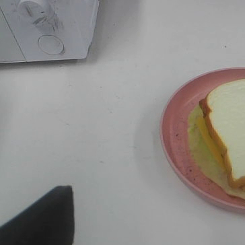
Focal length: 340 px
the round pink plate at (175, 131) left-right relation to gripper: Right
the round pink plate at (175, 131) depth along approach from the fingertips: 299 mm
